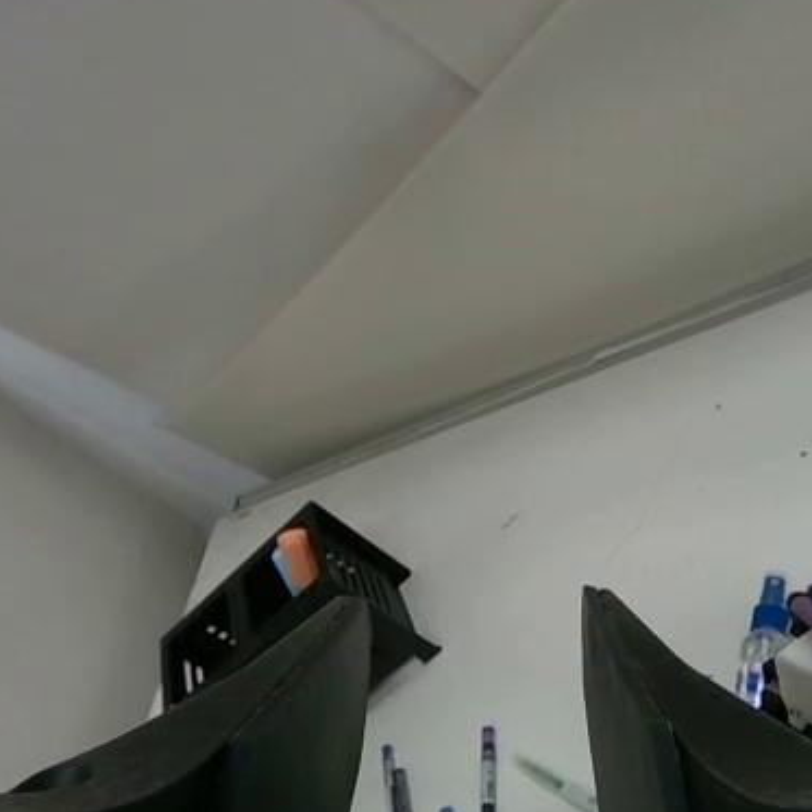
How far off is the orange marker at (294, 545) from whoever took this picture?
26.9 in

